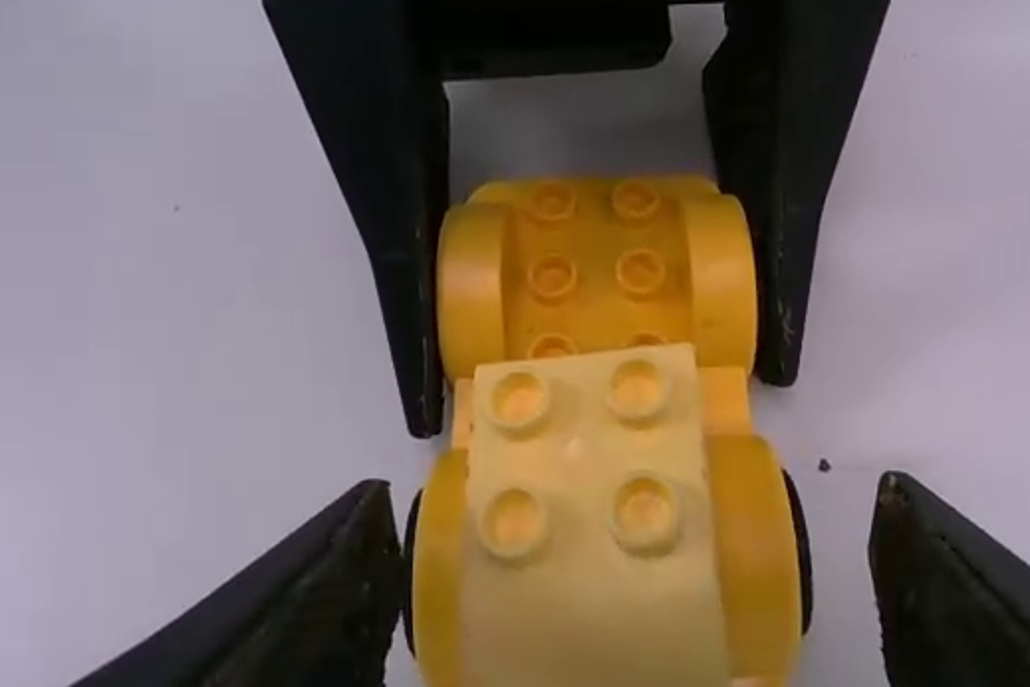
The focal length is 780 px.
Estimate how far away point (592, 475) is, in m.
0.11
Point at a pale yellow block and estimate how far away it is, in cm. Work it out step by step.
Position in the image: (592, 602)
Endpoints: (463, 530), (712, 523)
Apparent size = √((712 - 463)² + (530 - 523)²) = 249 px
Physical size ≈ 3.3 cm
Distance from the camera = focal length × physical size / apparent size = 780 × 3.3 / 249 = 10.3 cm
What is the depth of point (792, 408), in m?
0.15
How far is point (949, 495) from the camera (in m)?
0.14
